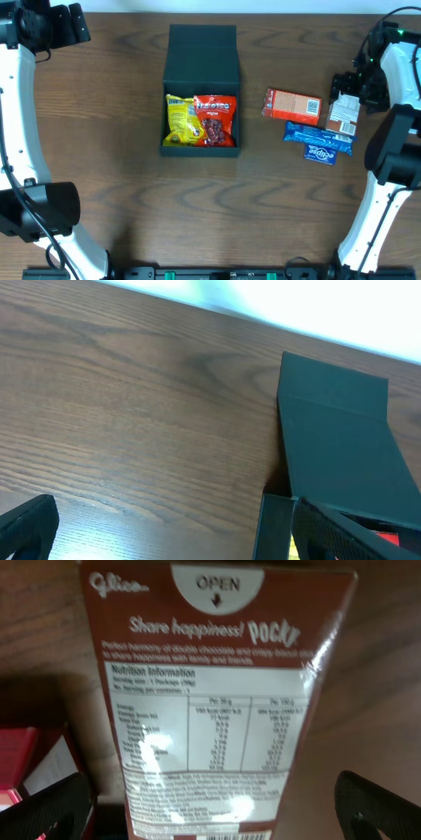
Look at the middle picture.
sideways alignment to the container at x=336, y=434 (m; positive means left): -0.257
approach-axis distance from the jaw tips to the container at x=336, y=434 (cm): 27.9
